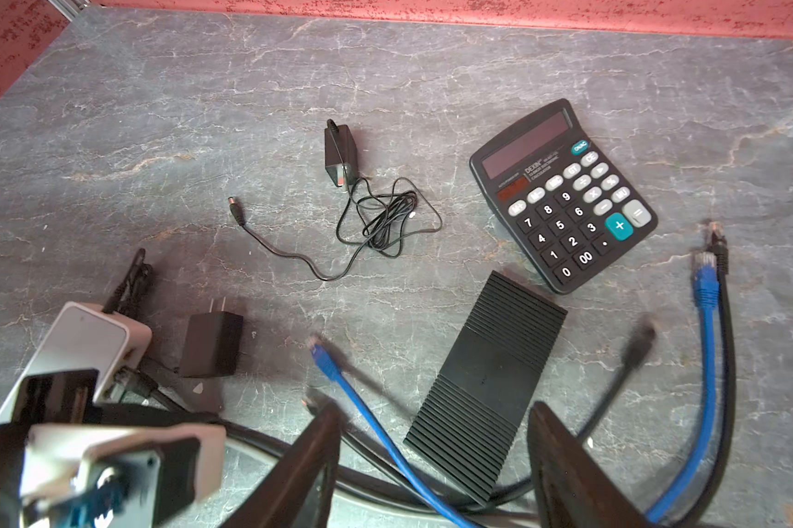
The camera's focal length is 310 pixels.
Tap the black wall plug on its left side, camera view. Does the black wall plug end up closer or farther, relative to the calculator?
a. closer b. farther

a

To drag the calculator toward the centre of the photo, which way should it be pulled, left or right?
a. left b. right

a

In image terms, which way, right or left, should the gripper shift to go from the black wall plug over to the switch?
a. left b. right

b

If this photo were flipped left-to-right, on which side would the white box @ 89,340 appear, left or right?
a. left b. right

b

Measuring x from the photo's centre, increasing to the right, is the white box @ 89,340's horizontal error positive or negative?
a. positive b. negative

b

